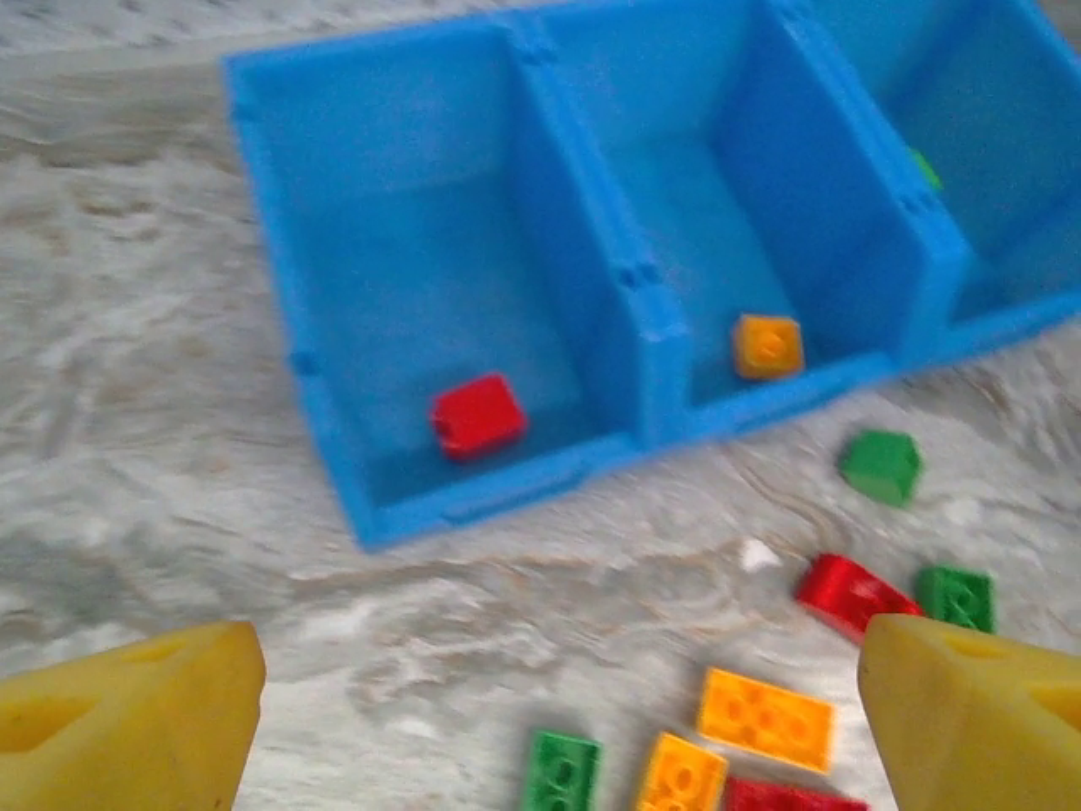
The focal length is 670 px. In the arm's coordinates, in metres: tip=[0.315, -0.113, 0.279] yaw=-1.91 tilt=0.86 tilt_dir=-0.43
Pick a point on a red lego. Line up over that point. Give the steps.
Red lego: pixel (478, 418)
Where the gripper would land: (504, 684)
Offset right in the image ≈ -0.018 m
Offset up in the image ≈ 0.127 m
Image right, in the arm's axes = (cos(yaw), sin(yaw)) = (cos(-1.91), sin(-1.91)) = (-0.333, -0.943)
Image up, in the arm's axes = (-sin(yaw), cos(yaw)) = (0.943, -0.333)
Move = offset right × image right + offset up × image up = -0.018 × (-0.333, -0.943) + 0.127 × (0.943, -0.333) = (0.126, -0.025) m
Goal = tip + move = (0.315, -0.113) + (0.126, -0.025) = (0.441, -0.138) m
Length of the move = √(0.126² + (-0.025)²) = 0.128 m
Lined up before the move (within 0.02 m)? 0.128 ≥ 0.02, so no
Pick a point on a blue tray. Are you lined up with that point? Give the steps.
Blue tray: pixel (549, 198)
Where the gripper would land: (504, 684)
Offset right in the image ≈ 0.014 m
Offset up in the image ≈ 0.238 m
Image right, in the arm's axes = (cos(yaw), sin(yaw)) = (cos(-1.91), sin(-1.91)) = (-0.333, -0.943)
Image up, in the arm's axes = (-sin(yaw), cos(yaw)) = (0.943, -0.333)
Move = offset right × image right + offset up × image up = 0.014 × (-0.333, -0.943) + 0.238 × (0.943, -0.333) = (0.220, -0.092) m
Goal = tip + move = (0.315, -0.113) + (0.220, -0.092) = (0.535, -0.205) m
Length of the move = √(0.220² + (-0.092)²) = 0.238 m
Lined up (within 0.02 m)? 0.238 ≥ 0.02, so no
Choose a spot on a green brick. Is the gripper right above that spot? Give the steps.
Green brick: pixel (880, 465)
Where the gripper would land: (504, 684)
Offset right in the image ≈ 0.207 m
Offset up in the image ≈ 0.114 m
Image right, in the arm's axes = (cos(yaw), sin(yaw)) = (cos(-1.91), sin(-1.91)) = (-0.333, -0.943)
Image up, in the arm's axes = (-sin(yaw), cos(yaw)) = (0.943, -0.333)
Move = offset right × image right + offset up × image up = 0.207 × (-0.333, -0.943) + 0.114 × (0.943, -0.333) = (0.039, -0.233) m
Goal = tip + move = (0.315, -0.113) + (0.039, -0.233) = (0.354, -0.346) m
Length of the move = √(0.039² + (-0.233)²) = 0.236 m
Lined up (within 0.02 m)? 0.236 ≥ 0.02, so no
